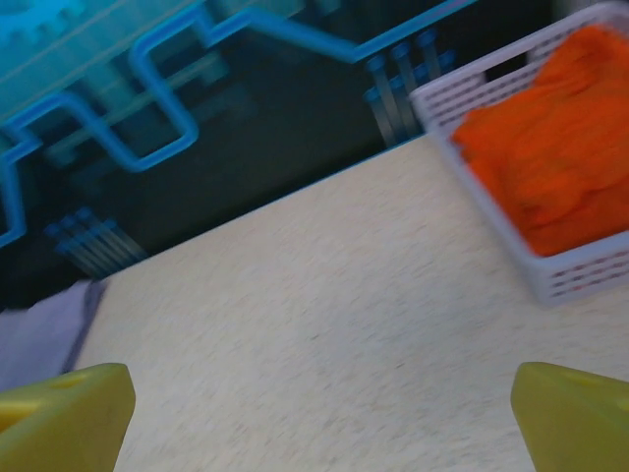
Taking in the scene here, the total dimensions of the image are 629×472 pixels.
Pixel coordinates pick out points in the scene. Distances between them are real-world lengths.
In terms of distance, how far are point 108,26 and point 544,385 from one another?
0.590 metres

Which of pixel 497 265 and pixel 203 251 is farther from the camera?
pixel 203 251

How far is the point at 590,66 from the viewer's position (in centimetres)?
45.0

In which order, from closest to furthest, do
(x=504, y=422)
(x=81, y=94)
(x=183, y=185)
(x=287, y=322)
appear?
(x=504, y=422), (x=287, y=322), (x=81, y=94), (x=183, y=185)

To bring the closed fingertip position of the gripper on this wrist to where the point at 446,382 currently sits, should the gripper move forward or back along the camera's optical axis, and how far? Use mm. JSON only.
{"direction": "forward", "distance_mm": 242}

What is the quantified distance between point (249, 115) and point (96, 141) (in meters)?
0.235

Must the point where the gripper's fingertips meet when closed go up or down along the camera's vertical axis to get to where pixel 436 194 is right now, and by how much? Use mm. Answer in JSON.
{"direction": "up", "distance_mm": 93}

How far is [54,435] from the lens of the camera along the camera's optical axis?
0.223 feet

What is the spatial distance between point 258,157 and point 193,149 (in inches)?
4.03

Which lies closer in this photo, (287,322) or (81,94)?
(287,322)

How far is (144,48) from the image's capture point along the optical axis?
0.501 meters

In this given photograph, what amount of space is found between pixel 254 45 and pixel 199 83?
3.69 inches

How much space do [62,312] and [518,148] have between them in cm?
72.5

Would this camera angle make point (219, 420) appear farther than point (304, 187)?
No

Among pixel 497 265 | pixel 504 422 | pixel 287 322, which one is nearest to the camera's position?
pixel 504 422

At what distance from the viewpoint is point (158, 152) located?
0.598 m

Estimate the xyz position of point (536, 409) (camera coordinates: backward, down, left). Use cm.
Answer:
(-8.4, 3.8, -4.9)

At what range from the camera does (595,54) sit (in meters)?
0.453

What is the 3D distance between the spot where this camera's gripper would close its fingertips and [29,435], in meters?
0.057

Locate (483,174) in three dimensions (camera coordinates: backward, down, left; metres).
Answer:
(-0.393, -0.067, -0.171)

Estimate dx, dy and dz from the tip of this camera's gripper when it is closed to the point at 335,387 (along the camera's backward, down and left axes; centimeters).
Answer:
(-28.4, 11.1, -1.8)

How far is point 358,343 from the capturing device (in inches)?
15.69

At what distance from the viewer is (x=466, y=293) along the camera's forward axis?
0.382 metres

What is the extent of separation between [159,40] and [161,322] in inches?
15.27

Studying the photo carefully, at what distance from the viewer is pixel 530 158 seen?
0.422m

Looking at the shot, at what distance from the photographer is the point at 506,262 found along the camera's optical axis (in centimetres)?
38.6

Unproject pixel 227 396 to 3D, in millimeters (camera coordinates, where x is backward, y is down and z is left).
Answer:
(-426, 174, 98)
